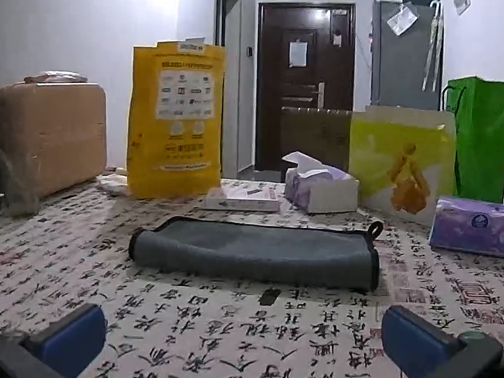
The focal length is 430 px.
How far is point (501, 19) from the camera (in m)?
1.449
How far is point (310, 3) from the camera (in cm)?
470.3
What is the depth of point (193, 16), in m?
3.261
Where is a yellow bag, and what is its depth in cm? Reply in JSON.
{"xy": [175, 106], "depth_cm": 77.6}
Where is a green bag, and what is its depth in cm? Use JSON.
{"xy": [480, 106], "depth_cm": 65.8}
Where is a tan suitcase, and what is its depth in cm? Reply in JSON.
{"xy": [51, 129], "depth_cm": 78.4}
